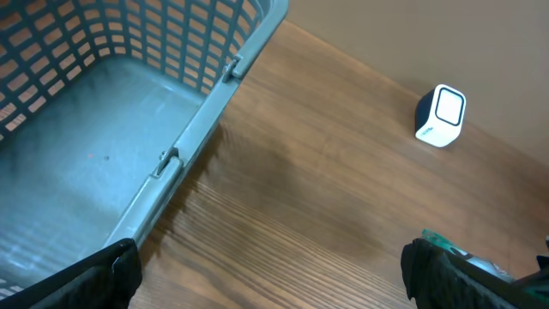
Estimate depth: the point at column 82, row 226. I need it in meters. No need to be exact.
0.38 meters.

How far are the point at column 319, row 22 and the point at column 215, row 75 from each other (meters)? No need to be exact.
0.37 meters.

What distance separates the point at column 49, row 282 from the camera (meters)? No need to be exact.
0.06 meters.

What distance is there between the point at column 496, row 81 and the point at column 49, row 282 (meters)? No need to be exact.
0.85 meters.

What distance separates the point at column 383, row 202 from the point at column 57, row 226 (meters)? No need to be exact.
0.55 meters.

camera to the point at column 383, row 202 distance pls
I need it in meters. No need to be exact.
0.57 meters.

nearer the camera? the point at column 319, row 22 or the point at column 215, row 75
The point at column 215, row 75.

